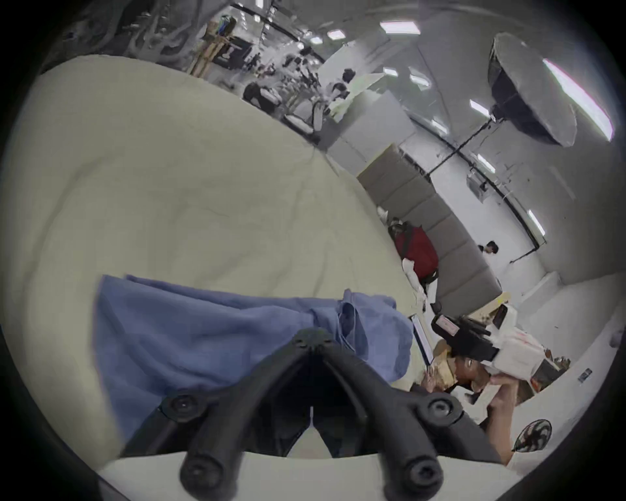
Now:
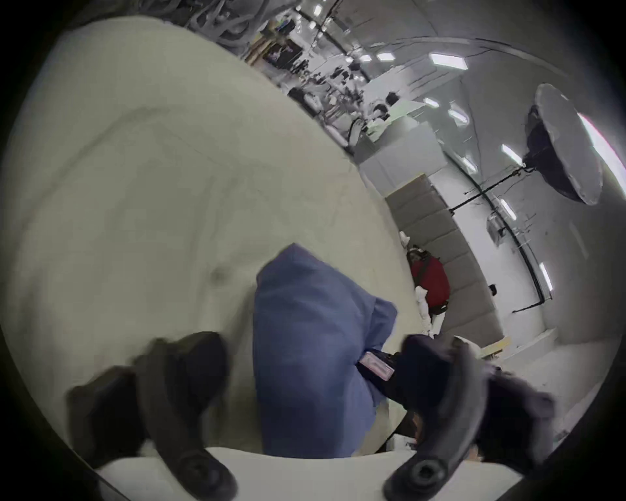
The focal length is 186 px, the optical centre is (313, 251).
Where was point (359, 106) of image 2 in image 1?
[316, 89]
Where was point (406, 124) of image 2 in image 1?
[367, 98]
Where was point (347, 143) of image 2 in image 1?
[312, 129]
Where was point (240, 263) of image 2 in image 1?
[202, 288]
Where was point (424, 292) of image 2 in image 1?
[412, 263]
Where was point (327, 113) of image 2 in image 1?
[287, 103]
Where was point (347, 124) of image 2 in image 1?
[308, 110]
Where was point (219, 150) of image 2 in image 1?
[166, 183]
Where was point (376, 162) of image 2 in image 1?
[344, 142]
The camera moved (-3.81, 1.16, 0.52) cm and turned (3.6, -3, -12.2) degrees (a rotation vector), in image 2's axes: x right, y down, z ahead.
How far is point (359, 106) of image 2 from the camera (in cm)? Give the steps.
Same point in image 1: (316, 89)
Lens distortion: too large to triangulate
Estimated depth ≈ 212.4 cm
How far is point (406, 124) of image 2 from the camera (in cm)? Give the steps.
Same point in image 1: (367, 98)
Lens distortion: too large to triangulate
Estimated depth ≈ 260.2 cm
